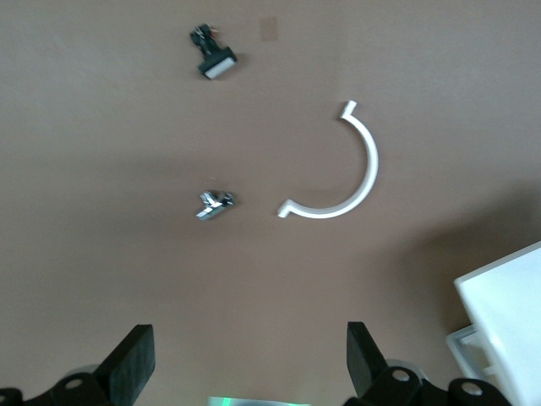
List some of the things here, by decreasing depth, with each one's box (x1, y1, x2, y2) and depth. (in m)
1. white curved plastic part: [278, 101, 379, 219], 0.493 m
2. black clamp: [190, 24, 238, 80], 0.428 m

